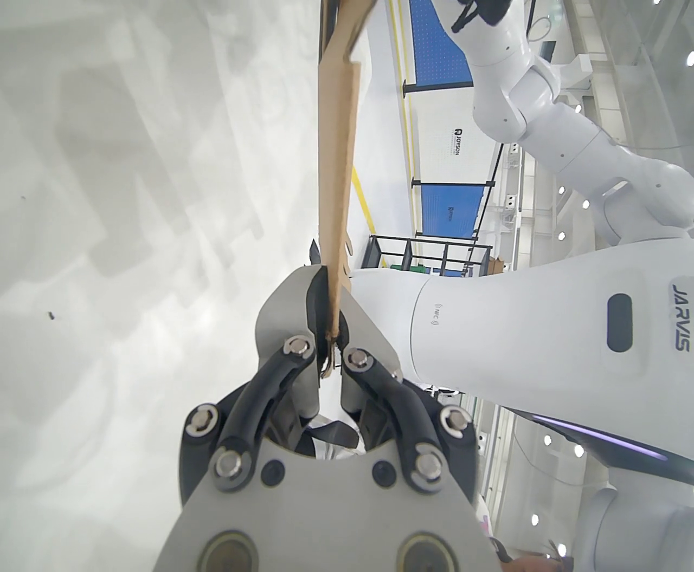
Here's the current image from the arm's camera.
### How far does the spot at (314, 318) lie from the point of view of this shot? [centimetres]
The camera is separated from the spot at (314, 318) by 10.8 cm.

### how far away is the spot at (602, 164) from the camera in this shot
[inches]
The range from the camera to the spot at (602, 164) is 14.1 in.

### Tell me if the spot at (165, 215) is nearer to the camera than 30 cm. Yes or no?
yes

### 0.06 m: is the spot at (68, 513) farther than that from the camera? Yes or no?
yes

